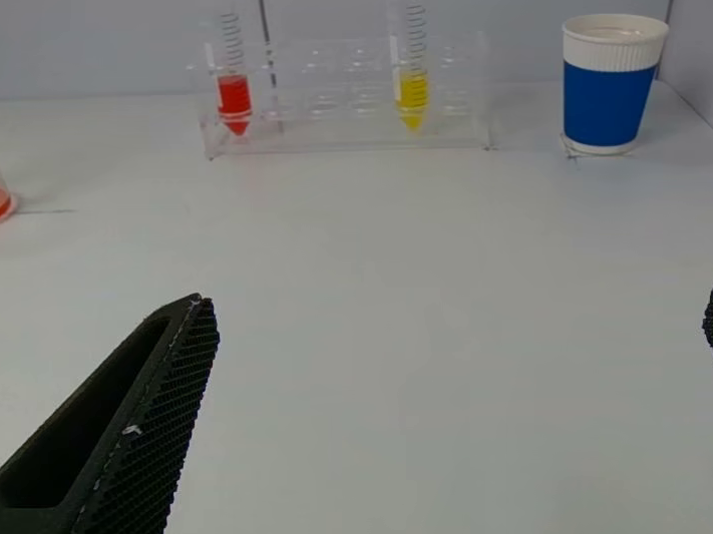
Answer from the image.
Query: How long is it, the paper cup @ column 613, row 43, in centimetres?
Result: close to 11 cm
